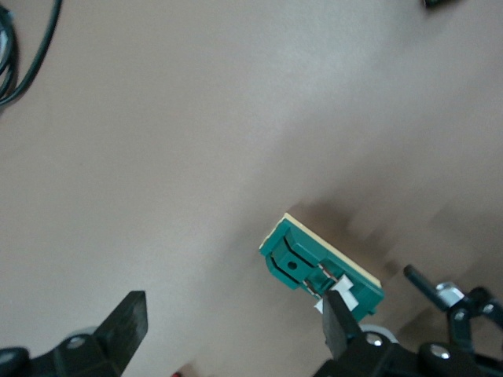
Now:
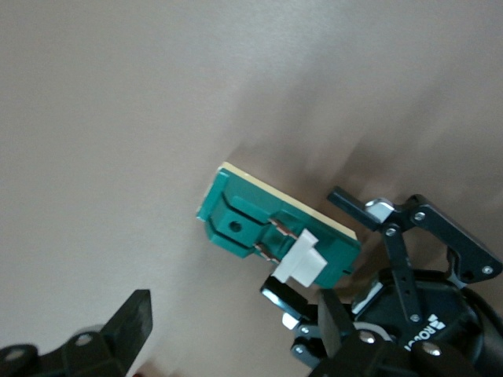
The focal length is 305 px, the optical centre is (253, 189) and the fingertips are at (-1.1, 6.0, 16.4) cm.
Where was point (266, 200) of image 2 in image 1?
[317, 249]
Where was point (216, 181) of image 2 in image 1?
[279, 227]
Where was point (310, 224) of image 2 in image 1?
[347, 271]
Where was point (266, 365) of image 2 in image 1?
out of view
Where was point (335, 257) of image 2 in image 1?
[364, 299]
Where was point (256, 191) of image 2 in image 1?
[310, 241]
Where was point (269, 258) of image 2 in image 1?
[314, 292]
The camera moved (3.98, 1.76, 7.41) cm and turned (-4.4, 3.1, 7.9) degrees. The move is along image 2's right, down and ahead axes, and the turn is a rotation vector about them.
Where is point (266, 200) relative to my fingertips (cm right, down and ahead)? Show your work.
Same point in image 1: (317, 249)
Lens distortion: small
Corrected for the turn = (317, 249) rotated by (4.4, -3.1, -7.9) degrees = (305, 217)
Parallax in x = 305 - 266 = 39 px
Pixels from centre = 305 - 253 = 52 px
Depth = (focal length × move right - pixels from centre × move ahead) / parallax = (305 × 3.98 - 52 × 7.41) / 39 = (1213.9 - 385.32) / 39 = 828.58 / 39 = 21.2 cm
Right of the camera = (x - centre x) × depth / focal length = (266 - 253) × 21.2 / 305 = 0.9 cm
Down from the camera = (y - centre y) × depth / focal length = (200 - 189) × 21.2 / 305 = 0.8 cm
Offset = (right, down, depth) - fingertips = (0.9, 0.8, 21.2) - (-1.1, 6.0, 16.4) = (2.0, -5.2, 4.8) cm
If I closed now, would that point be between the fingertips? no
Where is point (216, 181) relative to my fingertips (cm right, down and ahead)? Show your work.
Same point in image 1: (279, 227)
Lens distortion: small
Corrected for the turn = (279, 227) rotated by (4.4, -3.1, -7.9) degrees = (266, 201)
Parallax in x = 266 - 216 = 50 px
Pixels from centre = 266 - 253 = 13 px
Depth = (focal length × move right - pixels from centre × move ahead) / parallax = (305 × 3.98 - 13 × 7.41) / 50 = (1213.9 - 96.33) / 50 = 1117.57 / 50 = 22.4 cm
Right of the camera = (x - centre x) × depth / focal length = (216 - 253) × 22.4 / 305 = -2.7 cm
Down from the camera = (y - centre y) × depth / focal length = (181 - 189) × 22.4 / 305 = -0.6 cm
Offset = (right, down, depth) - fingertips = (-2.7, -0.6, 22.4) - (-1.1, 6.0, 16.4) = (-1.6, -6.6, 6.0) cm
If I closed now, would that point be between the fingertips? no
